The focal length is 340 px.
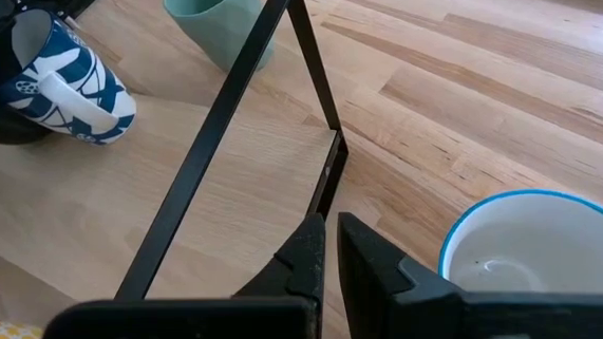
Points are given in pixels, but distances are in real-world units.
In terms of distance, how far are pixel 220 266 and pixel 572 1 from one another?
0.386 meters

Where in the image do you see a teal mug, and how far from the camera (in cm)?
(208, 15), 30.5 cm

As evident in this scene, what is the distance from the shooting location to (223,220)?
0.886 feet

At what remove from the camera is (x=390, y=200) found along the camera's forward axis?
28.6 centimetres

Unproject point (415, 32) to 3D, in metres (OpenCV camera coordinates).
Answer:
(0.116, -0.140, 0.349)

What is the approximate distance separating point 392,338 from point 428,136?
0.263 m

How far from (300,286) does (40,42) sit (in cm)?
31.1

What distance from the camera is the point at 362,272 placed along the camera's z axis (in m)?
0.075

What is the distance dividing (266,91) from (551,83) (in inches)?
10.33

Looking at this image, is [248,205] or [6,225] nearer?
[248,205]

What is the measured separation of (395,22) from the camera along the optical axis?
36.1 centimetres

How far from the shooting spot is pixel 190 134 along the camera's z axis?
318 millimetres

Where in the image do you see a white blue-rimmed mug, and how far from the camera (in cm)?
(535, 257), 20.8 cm

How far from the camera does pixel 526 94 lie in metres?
0.290

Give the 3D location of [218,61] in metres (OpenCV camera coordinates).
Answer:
(-0.091, -0.118, 0.374)

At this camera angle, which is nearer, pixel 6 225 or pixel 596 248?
pixel 596 248

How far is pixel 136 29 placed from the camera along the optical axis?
1.616ft

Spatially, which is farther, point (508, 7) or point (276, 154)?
point (508, 7)

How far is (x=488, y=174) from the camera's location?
0.272m
